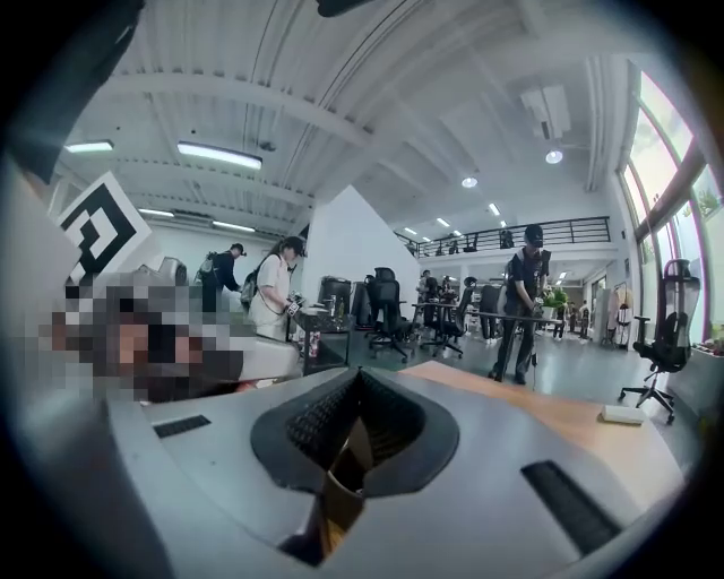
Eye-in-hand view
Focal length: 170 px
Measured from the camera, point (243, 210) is 12.0 feet away.
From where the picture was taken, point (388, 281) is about 6.3 feet away.
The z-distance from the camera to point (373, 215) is 13.6 feet.
